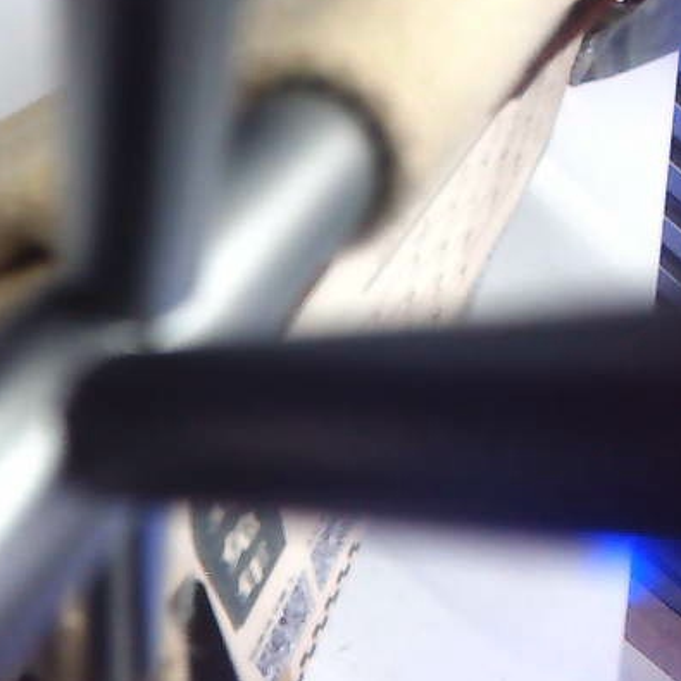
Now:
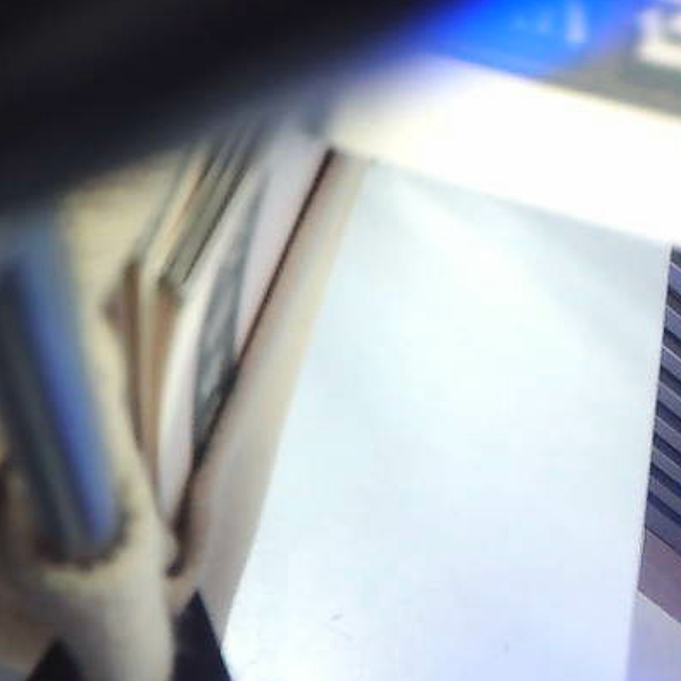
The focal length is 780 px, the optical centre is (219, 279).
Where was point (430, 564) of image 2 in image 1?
[444, 608]
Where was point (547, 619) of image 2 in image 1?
[552, 663]
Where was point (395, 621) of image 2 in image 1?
[412, 661]
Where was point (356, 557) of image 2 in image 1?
[375, 599]
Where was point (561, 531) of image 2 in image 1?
[564, 579]
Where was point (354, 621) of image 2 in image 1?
[374, 660]
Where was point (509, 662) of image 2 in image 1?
out of view
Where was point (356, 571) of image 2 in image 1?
[375, 612]
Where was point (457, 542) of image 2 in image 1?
[469, 587]
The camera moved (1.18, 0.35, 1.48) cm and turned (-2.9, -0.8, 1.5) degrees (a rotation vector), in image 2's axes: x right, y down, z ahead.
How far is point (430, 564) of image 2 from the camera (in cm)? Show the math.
In image 1: (444, 608)
Lens distortion: small
With the camera's turn undone = (444, 608) rotated by (2.9, 0.8, -1.5) degrees = (459, 558)
Shift in x = 459 - 430 = 29 px
Pixels from centre = 459 - 219 = 240 px
Depth = (focal length · move right - pixels from centre · move ahead) / shift = (780 · 1.18 - 240 · 1.48) / 29 = (920.4 - 355.2) / 29 = 565.2 / 29 = 19.5 cm
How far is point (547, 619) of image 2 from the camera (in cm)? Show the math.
In image 1: (552, 663)
Lens distortion: small
With the camera's turn undone = (552, 663) rotated by (2.9, 0.8, -1.5) degrees = (566, 609)
Shift in x = 566 - 547 = 19 px
Pixels from centre = 566 - 219 = 347 px
Depth = (focal length · move right - pixels from centre · move ahead) / shift = (780 · 1.18 - 347 · 1.48) / 19 = (920.4 - 513.56) / 19 = 406.84 / 19 = 21.4 cm
